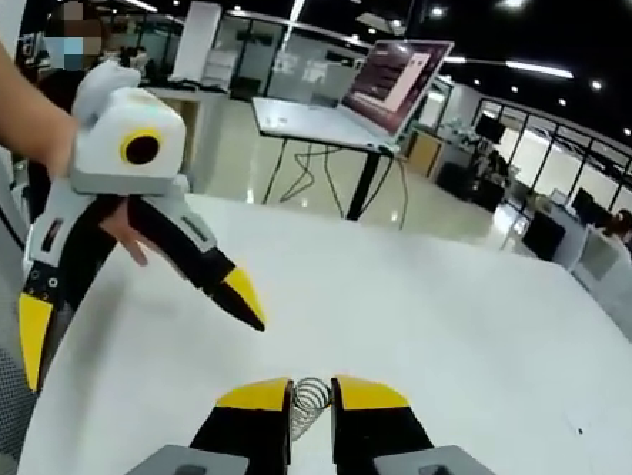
the spring at pixel (311, 404) range from camera (cm) ... 11.7
the surface at (445, 110) distance from lens (cm) ... 555.5
distance from camera to the surface at (97, 181) (cm) ... 15.2
